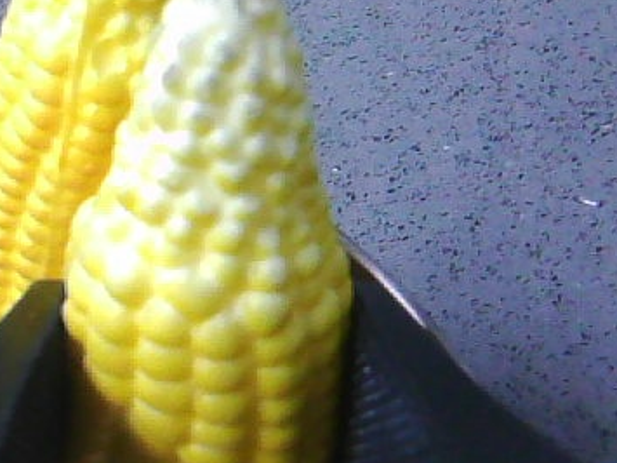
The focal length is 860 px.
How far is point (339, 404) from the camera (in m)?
0.11
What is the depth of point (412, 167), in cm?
34.5
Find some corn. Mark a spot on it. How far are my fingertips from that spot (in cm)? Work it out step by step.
Where the fingertips would meet: pixel (211, 347), depth ≈ 12.0 cm
Corn: pixel (207, 307), depth ≈ 9.6 cm
Ahead = object depth - fingertip depth = 9.6 - 12.0 = -2.4 cm
Right of the fingertips ≈ 0.0 cm
Down from the fingertips ≈ -1.1 cm
Distance = sqrt(ahead^2 + right^2 + down^2) = sqrt((-2.4)^2 + 0.0^2 + (-1.1)^2) = 2.6 cm
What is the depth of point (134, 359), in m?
0.10
